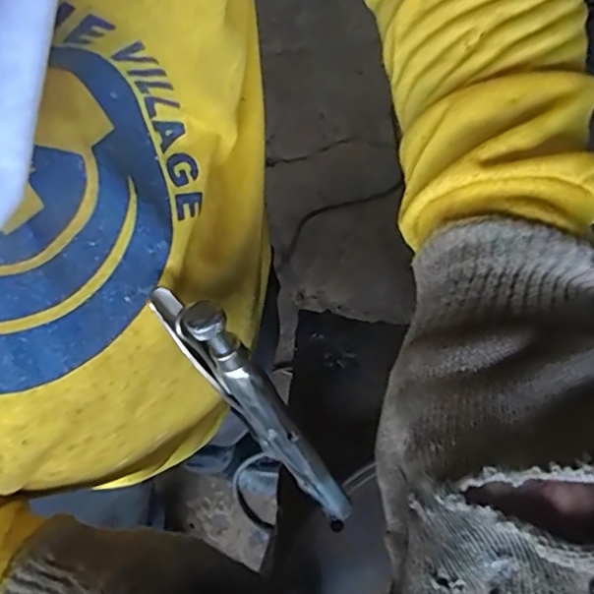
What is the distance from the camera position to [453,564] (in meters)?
0.174

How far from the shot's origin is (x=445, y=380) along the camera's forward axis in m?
0.197

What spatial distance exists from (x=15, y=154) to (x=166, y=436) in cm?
20.3

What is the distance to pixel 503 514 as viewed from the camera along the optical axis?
0.551 ft

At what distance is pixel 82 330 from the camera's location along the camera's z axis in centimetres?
23.6

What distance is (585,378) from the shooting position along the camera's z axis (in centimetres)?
18.6

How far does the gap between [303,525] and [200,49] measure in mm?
263

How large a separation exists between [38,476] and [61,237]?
13.0 cm

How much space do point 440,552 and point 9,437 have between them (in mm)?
176

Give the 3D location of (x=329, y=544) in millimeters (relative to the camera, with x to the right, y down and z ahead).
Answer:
(19, 141, 344)

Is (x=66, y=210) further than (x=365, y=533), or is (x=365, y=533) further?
(x=365, y=533)

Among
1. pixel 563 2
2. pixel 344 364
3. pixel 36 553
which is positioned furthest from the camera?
pixel 344 364

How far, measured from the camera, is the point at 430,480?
17.9cm

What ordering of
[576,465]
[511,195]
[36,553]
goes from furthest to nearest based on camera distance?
1. [36,553]
2. [511,195]
3. [576,465]

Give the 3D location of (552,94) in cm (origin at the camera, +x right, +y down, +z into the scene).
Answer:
(9.6, -7.6, 22.7)

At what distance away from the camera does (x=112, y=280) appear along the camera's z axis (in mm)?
237

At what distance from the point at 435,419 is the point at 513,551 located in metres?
0.042

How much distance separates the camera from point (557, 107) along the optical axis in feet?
0.731

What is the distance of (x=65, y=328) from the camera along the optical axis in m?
0.232

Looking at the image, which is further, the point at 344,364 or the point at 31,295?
the point at 344,364

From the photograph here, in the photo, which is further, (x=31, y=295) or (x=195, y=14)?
(x=31, y=295)

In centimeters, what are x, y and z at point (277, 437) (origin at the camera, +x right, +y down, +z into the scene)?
(-0.8, 6.0, 25.8)

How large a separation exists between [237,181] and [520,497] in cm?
18.0
